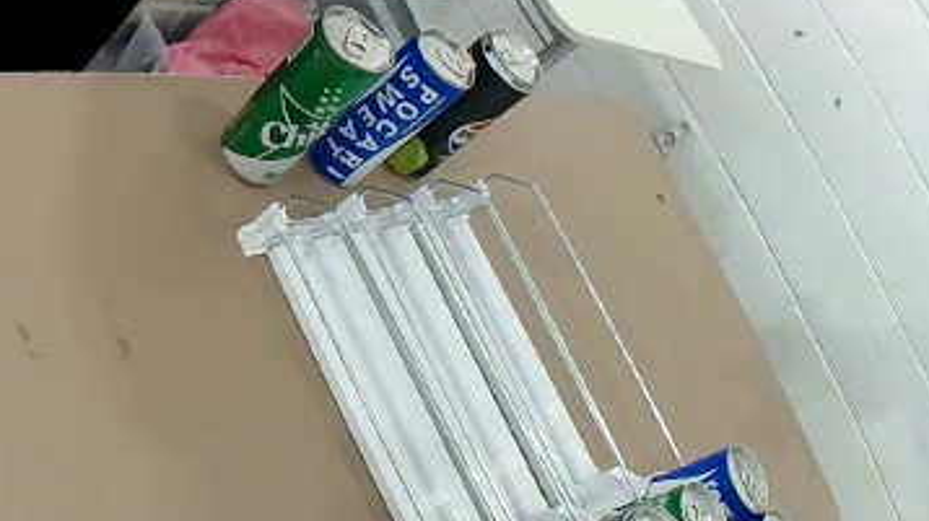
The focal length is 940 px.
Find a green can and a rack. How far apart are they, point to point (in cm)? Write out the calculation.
Green can: at (341, 58), depth: about 53.5 cm
Rack: at (481, 454), depth: about 65.0 cm
Offset in the image plane: about 26.1 cm
Depth offset = 65.0 - 53.5 = 11.5 cm
Total distance = sqrt(offset in the image plane^2 + depth offset^2) = sqrt(26.1^2 + 11.5^2) = 28.5 cm
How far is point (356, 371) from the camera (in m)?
0.60
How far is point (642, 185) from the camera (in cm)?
105.6
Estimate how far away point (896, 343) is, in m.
1.82
